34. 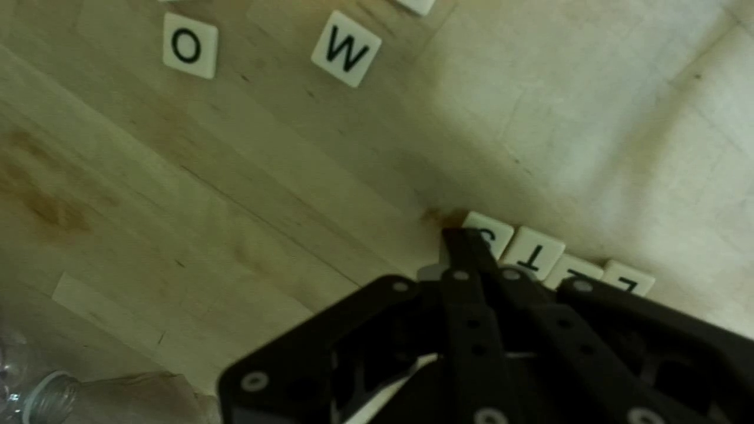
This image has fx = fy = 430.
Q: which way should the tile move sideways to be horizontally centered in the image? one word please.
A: left
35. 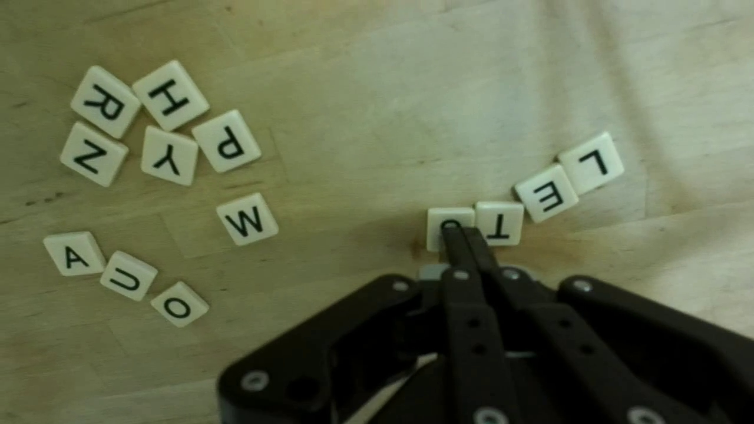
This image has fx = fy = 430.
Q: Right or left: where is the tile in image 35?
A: left
